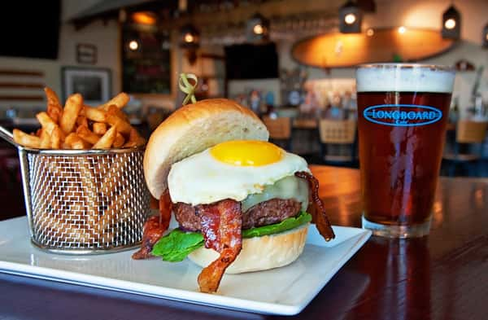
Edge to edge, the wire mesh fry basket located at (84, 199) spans 10.1 cm.
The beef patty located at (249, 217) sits 56.0 cm from the camera.
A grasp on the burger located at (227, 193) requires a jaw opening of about 11.6 cm.
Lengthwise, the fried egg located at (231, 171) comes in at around 10.0 cm.
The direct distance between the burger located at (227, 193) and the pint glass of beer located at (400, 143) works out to 17.8 cm.
